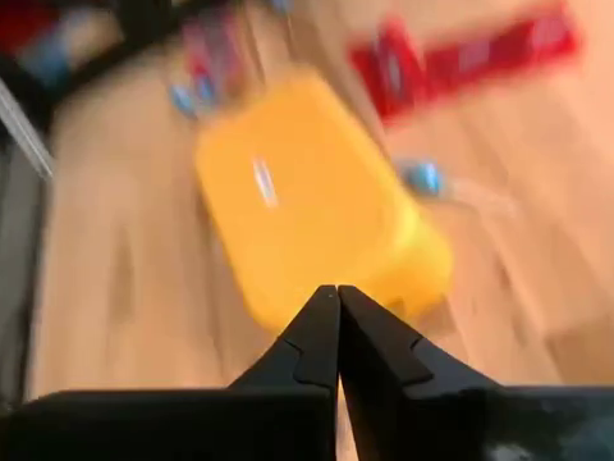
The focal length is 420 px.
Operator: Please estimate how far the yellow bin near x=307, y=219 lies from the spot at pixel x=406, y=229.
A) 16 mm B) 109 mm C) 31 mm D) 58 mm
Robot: D
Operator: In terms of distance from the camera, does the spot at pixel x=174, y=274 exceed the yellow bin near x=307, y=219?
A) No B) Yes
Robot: B
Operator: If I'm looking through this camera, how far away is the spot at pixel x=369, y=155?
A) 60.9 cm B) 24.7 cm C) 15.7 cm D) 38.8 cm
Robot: B
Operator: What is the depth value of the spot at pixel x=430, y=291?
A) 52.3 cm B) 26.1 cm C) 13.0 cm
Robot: B
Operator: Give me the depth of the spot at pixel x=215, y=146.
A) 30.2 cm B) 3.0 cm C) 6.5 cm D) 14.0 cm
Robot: A
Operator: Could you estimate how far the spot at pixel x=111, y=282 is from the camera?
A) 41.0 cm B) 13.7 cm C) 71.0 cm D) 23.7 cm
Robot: A
